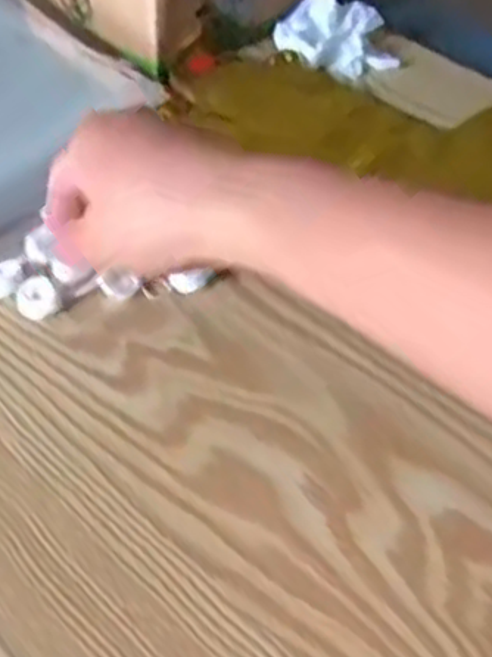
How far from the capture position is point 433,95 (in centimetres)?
62.1

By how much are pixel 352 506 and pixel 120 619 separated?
0.109 metres

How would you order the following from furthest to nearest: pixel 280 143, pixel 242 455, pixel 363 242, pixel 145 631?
pixel 280 143 > pixel 242 455 > pixel 145 631 > pixel 363 242

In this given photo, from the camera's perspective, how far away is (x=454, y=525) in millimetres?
384

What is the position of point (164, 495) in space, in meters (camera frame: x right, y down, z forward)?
(-0.035, 0.072, 0.392)

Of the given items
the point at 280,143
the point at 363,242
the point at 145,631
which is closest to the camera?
the point at 363,242

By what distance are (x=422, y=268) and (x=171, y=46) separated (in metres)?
0.353

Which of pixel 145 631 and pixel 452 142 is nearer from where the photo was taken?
pixel 145 631

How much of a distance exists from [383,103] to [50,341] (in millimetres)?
277

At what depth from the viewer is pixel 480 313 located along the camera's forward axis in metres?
0.302

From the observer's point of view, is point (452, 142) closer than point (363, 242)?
No

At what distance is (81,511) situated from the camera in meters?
0.388

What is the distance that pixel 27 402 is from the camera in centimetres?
43.1

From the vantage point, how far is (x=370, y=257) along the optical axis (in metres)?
0.315

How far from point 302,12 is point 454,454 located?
363 mm

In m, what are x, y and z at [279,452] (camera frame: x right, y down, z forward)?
(0.015, 0.056, 0.409)

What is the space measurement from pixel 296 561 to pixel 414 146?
313 mm

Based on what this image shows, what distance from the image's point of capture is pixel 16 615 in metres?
0.354

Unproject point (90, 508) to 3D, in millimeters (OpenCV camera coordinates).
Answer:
(-67, 77, 389)

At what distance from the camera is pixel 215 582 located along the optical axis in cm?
36.4

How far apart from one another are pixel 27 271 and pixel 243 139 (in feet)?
0.574

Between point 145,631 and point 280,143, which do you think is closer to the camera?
point 145,631

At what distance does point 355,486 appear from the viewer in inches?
15.61
